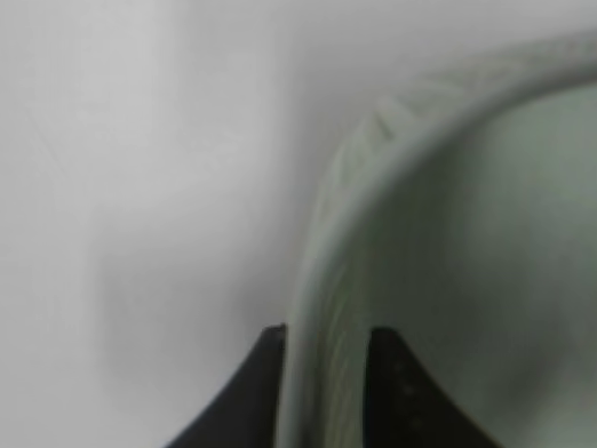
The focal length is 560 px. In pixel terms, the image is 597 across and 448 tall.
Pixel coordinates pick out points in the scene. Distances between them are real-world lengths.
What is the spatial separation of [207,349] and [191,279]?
2.3 cm

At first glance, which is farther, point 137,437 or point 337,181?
point 137,437

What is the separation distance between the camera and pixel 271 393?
0.099 metres

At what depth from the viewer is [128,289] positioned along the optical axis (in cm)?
16.4

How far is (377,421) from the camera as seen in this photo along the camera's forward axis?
0.104 metres

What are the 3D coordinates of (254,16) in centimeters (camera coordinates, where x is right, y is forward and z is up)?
(-1.1, 14.0, 5.1)

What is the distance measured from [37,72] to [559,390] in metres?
0.169

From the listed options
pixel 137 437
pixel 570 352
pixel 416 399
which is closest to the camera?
pixel 416 399

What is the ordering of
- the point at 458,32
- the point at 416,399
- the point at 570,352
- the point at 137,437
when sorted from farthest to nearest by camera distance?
the point at 137,437 → the point at 570,352 → the point at 458,32 → the point at 416,399

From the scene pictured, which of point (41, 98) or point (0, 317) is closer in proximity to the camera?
point (41, 98)

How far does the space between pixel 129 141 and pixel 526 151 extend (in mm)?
104

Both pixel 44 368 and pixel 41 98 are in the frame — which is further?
pixel 44 368

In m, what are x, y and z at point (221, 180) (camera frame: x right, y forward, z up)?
(-0.021, 0.153, 0.012)

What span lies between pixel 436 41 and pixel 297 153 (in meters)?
0.045

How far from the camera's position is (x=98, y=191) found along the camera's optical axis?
156mm

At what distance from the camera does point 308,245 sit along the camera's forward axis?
156 mm

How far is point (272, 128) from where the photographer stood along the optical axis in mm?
148

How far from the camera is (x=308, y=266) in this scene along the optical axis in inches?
6.21

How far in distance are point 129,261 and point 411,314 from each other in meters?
0.081

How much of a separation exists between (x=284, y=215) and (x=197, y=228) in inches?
0.97

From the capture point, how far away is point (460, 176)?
0.479 feet

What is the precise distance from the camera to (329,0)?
0.452ft

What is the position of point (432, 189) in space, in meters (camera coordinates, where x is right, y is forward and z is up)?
(0.036, 0.148, 0.009)
